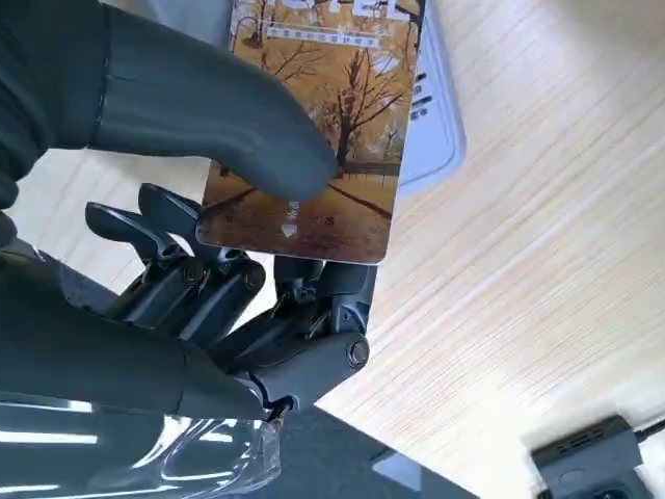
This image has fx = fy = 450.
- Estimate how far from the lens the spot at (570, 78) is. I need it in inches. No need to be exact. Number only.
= 8
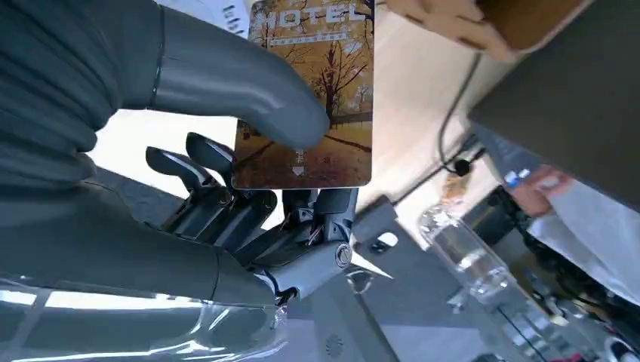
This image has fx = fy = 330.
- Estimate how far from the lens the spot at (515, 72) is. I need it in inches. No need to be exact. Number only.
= 15
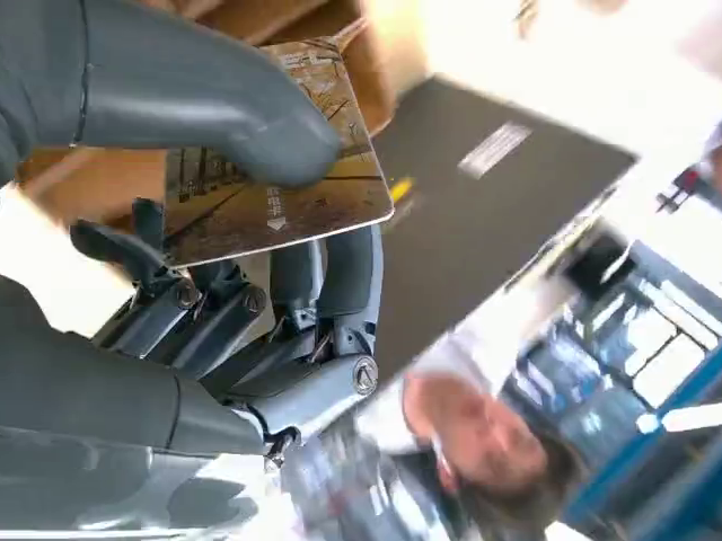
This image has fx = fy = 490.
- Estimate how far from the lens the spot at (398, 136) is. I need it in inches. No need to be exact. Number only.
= 20
